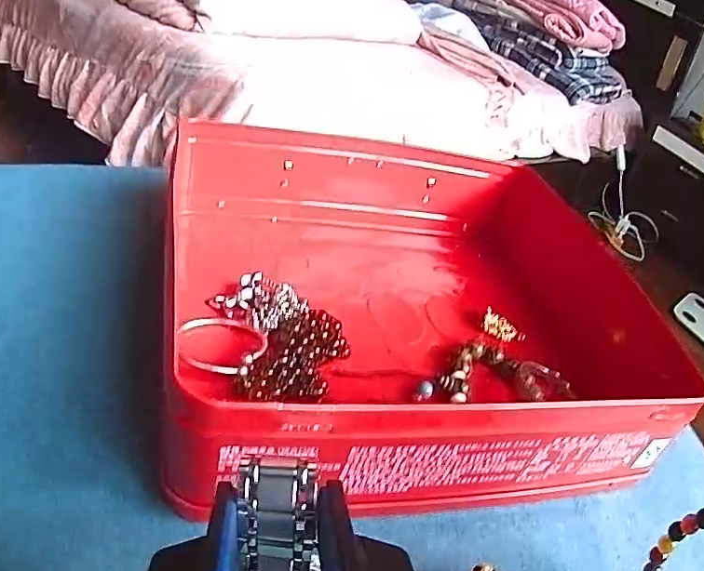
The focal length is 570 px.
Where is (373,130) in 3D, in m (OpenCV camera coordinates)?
(0.047, -0.299, 1.078)

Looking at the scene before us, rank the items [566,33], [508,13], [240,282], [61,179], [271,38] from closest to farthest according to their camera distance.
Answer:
[240,282] → [61,179] → [271,38] → [566,33] → [508,13]

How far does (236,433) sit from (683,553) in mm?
241

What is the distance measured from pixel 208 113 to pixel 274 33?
30.2 centimetres

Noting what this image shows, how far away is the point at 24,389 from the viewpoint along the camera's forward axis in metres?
0.221

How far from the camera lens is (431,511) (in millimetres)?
225

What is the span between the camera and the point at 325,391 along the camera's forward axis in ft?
0.846

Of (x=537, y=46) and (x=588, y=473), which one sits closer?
(x=588, y=473)

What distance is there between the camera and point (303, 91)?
93.7 cm

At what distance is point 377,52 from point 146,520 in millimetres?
1212

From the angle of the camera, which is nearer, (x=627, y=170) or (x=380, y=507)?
(x=380, y=507)

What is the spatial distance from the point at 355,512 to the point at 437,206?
253 mm

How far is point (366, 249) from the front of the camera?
38.1 centimetres

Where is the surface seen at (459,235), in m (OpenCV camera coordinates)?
(0.082, -0.038, 0.428)

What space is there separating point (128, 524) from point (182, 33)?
1.001 metres

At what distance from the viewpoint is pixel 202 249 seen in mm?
336

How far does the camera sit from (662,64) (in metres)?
2.036

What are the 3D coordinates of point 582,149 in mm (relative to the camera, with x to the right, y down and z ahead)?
(768, -462, 1759)

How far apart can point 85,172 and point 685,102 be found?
8.011ft

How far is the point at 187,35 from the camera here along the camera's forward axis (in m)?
0.972

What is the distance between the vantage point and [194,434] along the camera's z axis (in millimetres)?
167

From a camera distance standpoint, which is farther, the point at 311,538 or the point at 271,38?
the point at 271,38

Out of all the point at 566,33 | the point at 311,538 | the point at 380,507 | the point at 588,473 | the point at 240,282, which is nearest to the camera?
the point at 311,538
